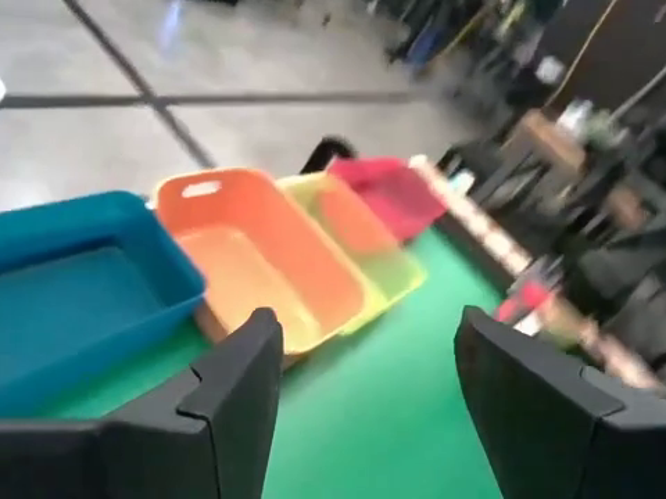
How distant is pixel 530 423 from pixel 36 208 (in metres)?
0.376

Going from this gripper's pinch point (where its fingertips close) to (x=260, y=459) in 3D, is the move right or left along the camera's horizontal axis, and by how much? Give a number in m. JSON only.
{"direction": "left", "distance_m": 0.022}

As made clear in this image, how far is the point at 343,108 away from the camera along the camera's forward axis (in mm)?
3217

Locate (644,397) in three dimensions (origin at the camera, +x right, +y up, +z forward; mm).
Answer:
(44, -21, 64)

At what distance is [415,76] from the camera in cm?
453.7

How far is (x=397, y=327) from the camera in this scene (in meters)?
0.566

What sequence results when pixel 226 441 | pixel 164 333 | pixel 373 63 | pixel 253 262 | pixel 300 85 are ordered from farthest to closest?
pixel 373 63, pixel 300 85, pixel 253 262, pixel 164 333, pixel 226 441

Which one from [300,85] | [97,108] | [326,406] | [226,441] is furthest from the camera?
[300,85]

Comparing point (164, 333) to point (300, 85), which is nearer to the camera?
point (164, 333)

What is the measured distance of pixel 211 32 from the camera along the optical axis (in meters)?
3.015

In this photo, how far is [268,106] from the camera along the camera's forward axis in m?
2.683

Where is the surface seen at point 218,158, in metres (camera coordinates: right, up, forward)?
(-0.532, 0.420, 2.075)

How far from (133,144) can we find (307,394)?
5.664 feet

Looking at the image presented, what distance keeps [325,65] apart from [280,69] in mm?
601

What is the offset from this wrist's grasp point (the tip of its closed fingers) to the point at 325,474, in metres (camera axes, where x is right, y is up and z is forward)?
(-0.015, -0.175, 0.275)

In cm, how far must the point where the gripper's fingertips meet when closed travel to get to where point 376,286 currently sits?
47.6

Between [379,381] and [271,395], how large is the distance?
0.421m

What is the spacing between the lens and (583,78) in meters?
3.327

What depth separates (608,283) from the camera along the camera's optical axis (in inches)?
25.05

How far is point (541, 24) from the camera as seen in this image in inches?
144.91

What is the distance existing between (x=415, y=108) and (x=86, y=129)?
2921mm

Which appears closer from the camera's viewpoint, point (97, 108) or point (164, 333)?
point (164, 333)

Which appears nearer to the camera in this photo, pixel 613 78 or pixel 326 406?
pixel 326 406

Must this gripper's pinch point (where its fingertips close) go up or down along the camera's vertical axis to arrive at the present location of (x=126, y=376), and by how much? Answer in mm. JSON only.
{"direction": "down", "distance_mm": 82}

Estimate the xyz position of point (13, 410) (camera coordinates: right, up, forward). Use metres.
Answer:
(-0.217, -0.110, 0.297)

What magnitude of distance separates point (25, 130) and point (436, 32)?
12.650 feet

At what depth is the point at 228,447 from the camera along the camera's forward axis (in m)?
0.065
